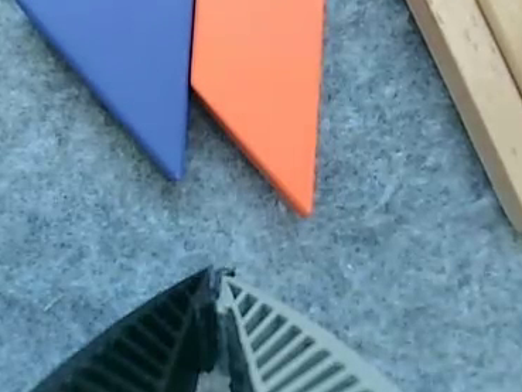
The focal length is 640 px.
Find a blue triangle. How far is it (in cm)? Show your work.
Location: (113, 4)
Edge pixels: (21, 5), (193, 16)
Apparent size = sqrt((193 - 21)**2 + (16 - 5)**2) = 172 px
Actual size ~ 3.2 cm
Distance = focal length * actual size / apparent size = 640 * 3.2 / 172 = 11.9 cm
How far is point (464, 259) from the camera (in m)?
0.133
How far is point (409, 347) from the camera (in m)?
0.131
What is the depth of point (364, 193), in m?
0.132
